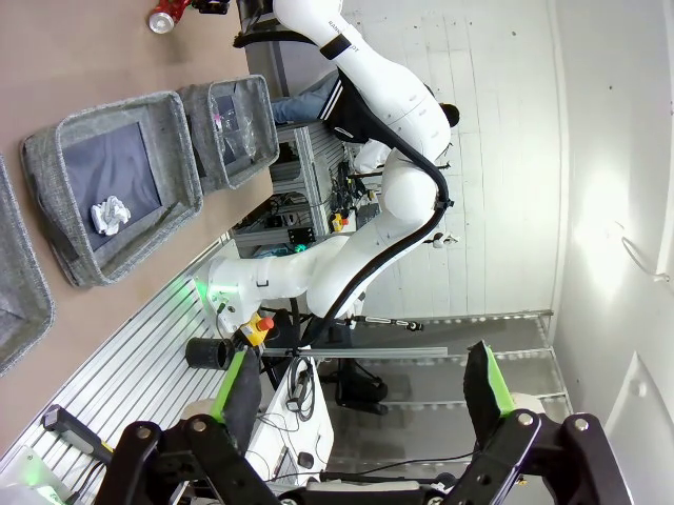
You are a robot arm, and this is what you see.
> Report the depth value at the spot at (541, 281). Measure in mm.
3749 millimetres.
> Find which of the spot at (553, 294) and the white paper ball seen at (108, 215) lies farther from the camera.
The spot at (553, 294).
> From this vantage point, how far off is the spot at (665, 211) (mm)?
1571 millimetres.
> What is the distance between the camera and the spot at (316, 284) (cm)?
87.0 centimetres.
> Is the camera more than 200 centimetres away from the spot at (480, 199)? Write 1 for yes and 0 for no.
1
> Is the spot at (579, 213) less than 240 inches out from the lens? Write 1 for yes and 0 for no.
1
